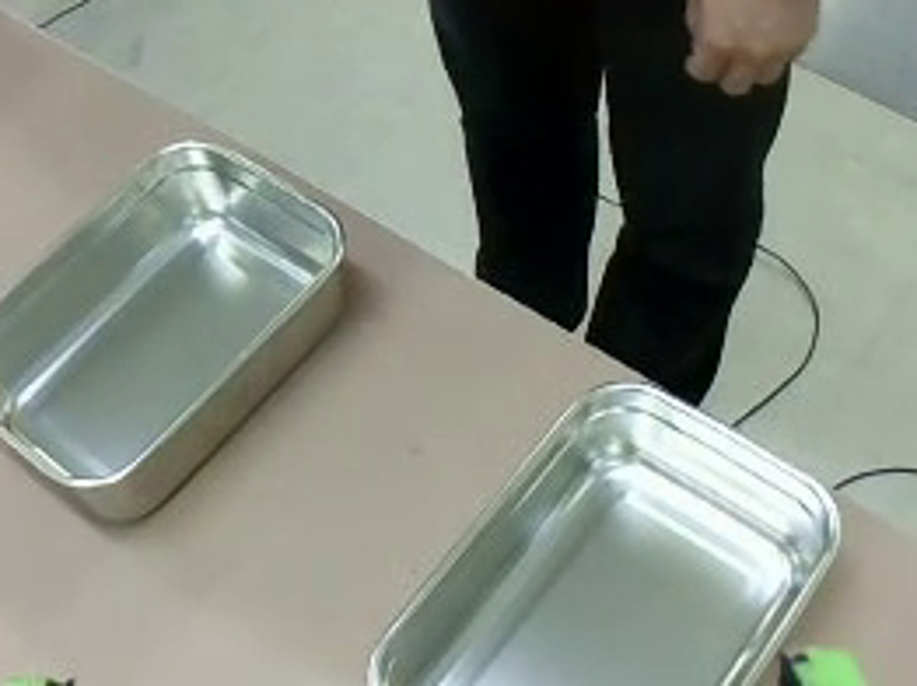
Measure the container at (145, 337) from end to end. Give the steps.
Real span ≈ 19.0 cm
Opposite edges: (24, 456), (291, 189)
Span in the image = √((291 - 24)² + (456 - 189)²) = 378 px
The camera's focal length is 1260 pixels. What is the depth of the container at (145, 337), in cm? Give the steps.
Depth = focal length · real span / span in the image = 1260 · 19.0 / 378 = 63.3 cm
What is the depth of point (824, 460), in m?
1.526
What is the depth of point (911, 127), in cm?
181.2
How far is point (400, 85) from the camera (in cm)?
200.3
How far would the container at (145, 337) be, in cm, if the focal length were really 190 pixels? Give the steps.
Depth = focal length · real span / span in the image = 190 · 19.0 / 378 = 9.6 cm
